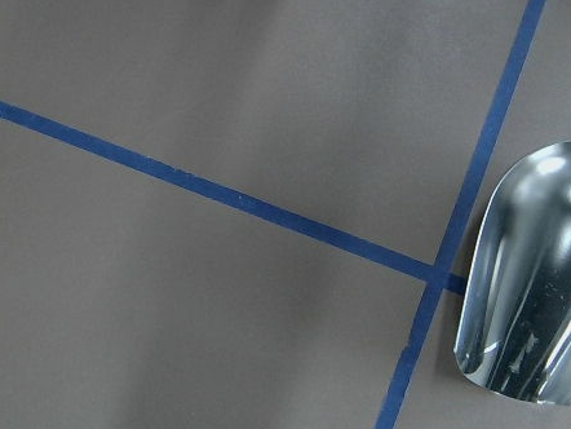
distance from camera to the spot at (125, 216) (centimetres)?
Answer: ~35.8 cm
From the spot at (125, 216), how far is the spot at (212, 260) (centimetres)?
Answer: ~5.9 cm
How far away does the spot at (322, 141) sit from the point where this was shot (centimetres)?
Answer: ~35.8 cm
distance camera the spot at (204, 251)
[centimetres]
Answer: ~35.4 cm
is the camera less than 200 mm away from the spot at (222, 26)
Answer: No
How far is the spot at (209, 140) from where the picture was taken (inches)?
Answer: ~14.2 in
